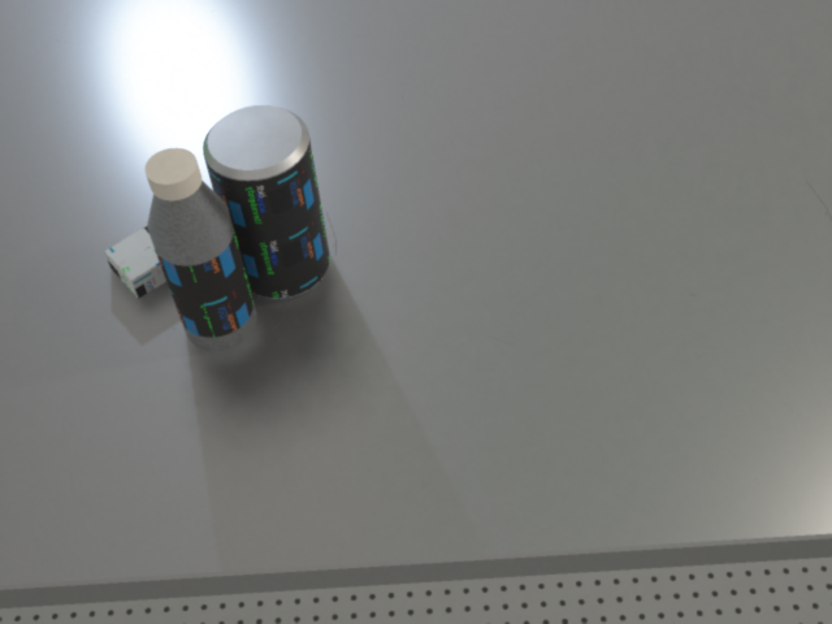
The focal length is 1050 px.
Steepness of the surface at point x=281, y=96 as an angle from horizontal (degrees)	0
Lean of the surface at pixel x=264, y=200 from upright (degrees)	0
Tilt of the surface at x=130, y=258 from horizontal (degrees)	0
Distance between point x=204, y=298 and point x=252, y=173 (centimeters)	8.6
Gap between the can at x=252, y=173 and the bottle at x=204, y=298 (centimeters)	0.4
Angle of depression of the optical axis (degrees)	52
